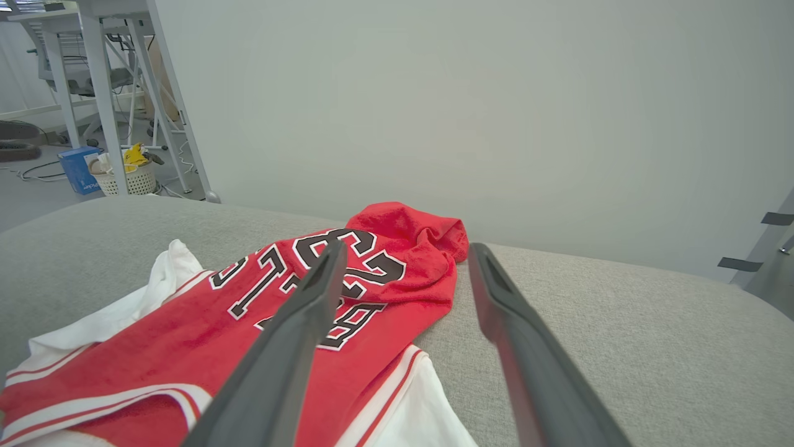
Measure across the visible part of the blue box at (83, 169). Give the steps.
Real span ≈ 21.9 cm
Endpoints: (78, 147), (90, 192)
Span in pixels = √((90 - 78)² + (192 - 147)²) = 47 px
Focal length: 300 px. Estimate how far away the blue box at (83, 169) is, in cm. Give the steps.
Distance from the camera = focal length × real span / span in pixels = 300 × 21.9 / 47 = 139.8 cm
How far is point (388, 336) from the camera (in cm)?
23.7
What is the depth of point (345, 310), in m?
0.280
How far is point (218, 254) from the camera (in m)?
0.358
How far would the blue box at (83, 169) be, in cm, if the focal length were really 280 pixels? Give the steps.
Distance from the camera = focal length × real span / span in pixels = 280 × 21.9 / 47 = 130.5 cm
